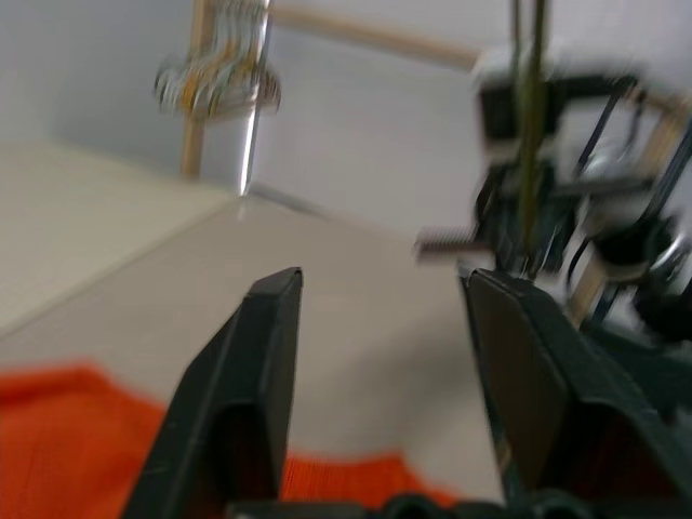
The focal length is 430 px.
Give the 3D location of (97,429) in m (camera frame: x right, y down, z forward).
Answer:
(-0.146, 0.099, 0.249)

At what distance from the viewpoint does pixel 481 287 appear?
3.75 inches

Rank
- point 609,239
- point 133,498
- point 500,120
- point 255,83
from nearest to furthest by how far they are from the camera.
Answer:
point 133,498 < point 500,120 < point 609,239 < point 255,83

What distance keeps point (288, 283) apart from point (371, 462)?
0.236 meters

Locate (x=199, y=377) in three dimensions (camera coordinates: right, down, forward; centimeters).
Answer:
(-2.2, 1.8, 6.5)

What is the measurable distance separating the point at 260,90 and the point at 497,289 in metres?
0.820

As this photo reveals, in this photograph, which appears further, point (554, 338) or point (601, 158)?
point (601, 158)

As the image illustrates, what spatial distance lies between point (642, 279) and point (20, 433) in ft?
1.477

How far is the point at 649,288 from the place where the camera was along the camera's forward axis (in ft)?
1.169

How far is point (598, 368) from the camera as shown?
6.4 centimetres

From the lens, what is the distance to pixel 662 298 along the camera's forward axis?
0.359 metres

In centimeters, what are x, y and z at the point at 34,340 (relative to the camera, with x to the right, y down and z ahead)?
(-23.1, 5.8, 31.4)

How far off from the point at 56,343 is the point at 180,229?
0.257m

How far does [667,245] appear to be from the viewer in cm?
33.7

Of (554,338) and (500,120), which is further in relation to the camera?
(500,120)

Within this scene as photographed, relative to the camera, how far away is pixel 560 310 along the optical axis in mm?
74

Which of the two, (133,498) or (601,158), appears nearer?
(133,498)

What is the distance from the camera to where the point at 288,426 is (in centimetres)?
7.4

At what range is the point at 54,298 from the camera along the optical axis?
364 millimetres

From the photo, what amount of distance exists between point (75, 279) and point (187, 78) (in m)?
0.399

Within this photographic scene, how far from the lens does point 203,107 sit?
667 mm

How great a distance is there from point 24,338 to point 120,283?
0.105m

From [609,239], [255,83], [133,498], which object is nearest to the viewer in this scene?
[133,498]
